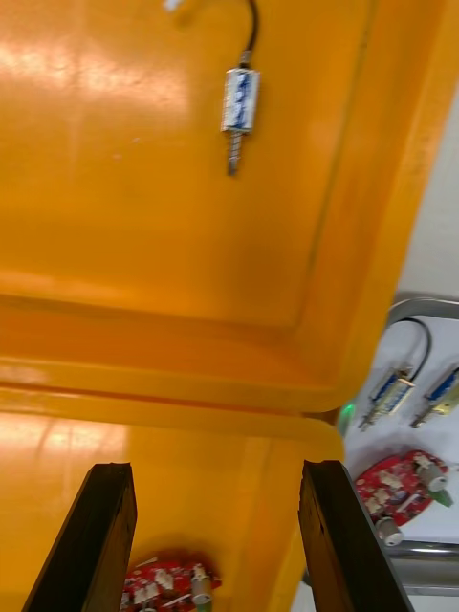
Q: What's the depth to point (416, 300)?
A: Around 22.8 centimetres
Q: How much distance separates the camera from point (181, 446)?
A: Around 28.0 centimetres
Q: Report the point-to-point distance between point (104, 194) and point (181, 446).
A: Around 18.5 centimetres
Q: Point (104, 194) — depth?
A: Around 22.0 centimetres
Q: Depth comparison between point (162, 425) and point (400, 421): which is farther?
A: Point (400, 421)
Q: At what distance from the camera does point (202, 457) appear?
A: Around 28.5 centimetres
